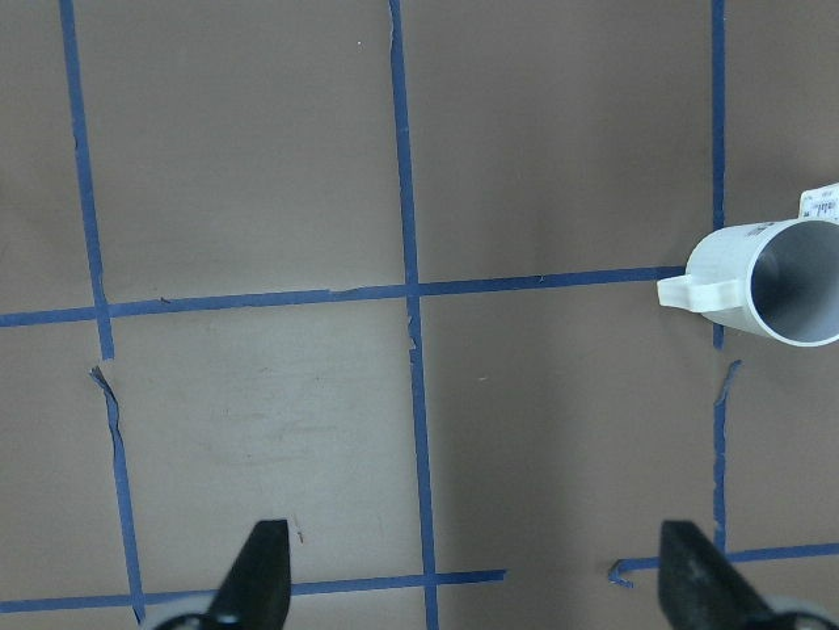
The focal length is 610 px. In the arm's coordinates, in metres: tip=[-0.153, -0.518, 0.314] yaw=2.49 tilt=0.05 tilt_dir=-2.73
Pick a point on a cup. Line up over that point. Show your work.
Cup: pixel (762, 278)
Spot straight below the gripper: (431, 363)
Gap right in the picture ≈ 0.260 m
Gap up in the picture ≈ 0.060 m
Picture right, in the arm's axes = (cos(yaw), sin(yaw)) = (cos(2.49), sin(2.49)) = (-0.795, 0.606)
Picture up, in the arm's axes = (-sin(yaw), cos(yaw)) = (-0.606, -0.795)
Move = gap right × picture right + gap up × picture up = 0.260 × (-0.795, 0.606) + 0.060 × (-0.606, -0.795) = (-0.243, 0.110) m
Goal = tip + move = (-0.153, -0.518) + (-0.243, 0.110) = (-0.396, -0.408) m
Length of the move = √((-0.243)² + 0.110²) = 0.267 m
Already lined up (within 0.02 m)? 0.267 ≥ 0.02, so no
